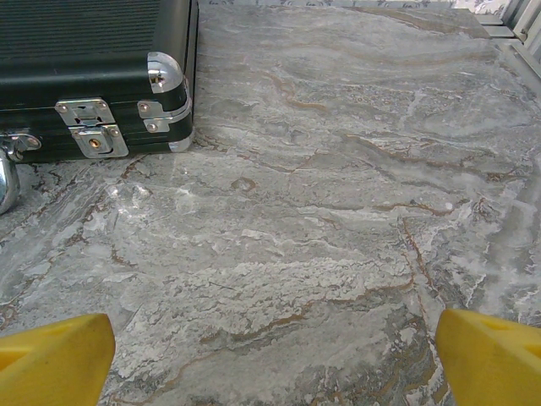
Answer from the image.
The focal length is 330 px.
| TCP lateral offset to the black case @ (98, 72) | 8.9 centimeters left |
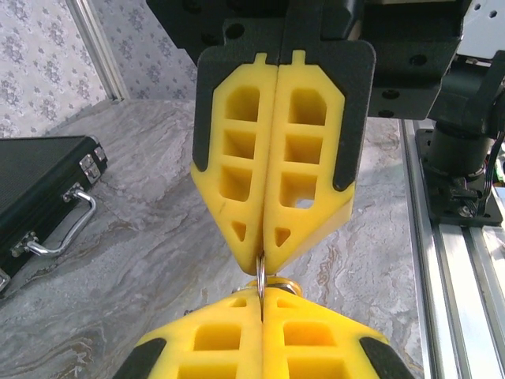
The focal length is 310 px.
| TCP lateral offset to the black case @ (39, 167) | 30.3 centimeters left |
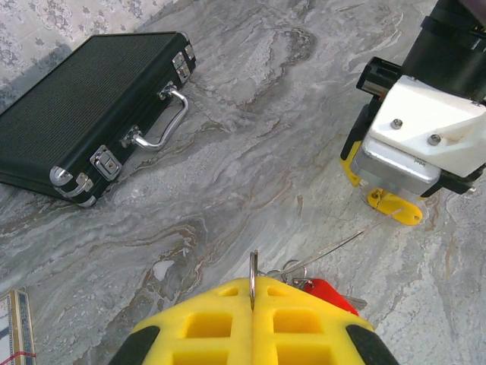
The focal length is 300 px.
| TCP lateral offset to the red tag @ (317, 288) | 5.3 centimeters right |
